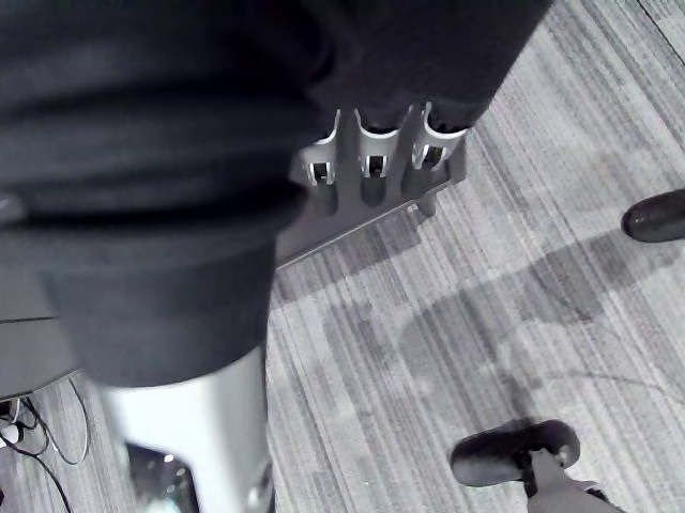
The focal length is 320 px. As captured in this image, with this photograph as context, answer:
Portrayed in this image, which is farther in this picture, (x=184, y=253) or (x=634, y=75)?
(x=634, y=75)

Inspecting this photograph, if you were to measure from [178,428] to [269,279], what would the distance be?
0.047 m

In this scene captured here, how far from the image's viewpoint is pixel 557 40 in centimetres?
57.0

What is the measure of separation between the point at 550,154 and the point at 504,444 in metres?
0.490

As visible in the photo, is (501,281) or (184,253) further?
(501,281)

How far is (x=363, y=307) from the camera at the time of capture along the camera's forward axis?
25.67 inches

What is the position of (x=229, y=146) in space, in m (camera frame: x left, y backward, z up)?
(0.015, -0.047, 0.017)

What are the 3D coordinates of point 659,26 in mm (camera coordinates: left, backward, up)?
(-542, -510, 401)

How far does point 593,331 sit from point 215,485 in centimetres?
60.9

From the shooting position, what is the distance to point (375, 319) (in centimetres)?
64.0

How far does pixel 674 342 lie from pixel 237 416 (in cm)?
65.8

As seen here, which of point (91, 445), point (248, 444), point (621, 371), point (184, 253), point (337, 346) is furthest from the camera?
point (91, 445)

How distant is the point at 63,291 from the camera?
0.210 ft

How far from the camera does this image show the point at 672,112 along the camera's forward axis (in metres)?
0.493

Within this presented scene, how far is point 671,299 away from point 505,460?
1.136 ft

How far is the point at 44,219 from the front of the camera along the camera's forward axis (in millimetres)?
69

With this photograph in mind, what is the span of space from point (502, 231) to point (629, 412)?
33.1 cm

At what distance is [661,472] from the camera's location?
1.505ft

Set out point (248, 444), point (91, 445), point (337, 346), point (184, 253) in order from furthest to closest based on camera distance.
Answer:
point (91, 445) > point (337, 346) > point (248, 444) > point (184, 253)

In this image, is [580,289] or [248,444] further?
[580,289]

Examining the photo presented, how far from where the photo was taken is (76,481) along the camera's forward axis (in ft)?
2.933

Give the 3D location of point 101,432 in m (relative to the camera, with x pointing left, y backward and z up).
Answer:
(0.625, -0.882, -0.444)

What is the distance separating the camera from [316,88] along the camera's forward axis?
57mm
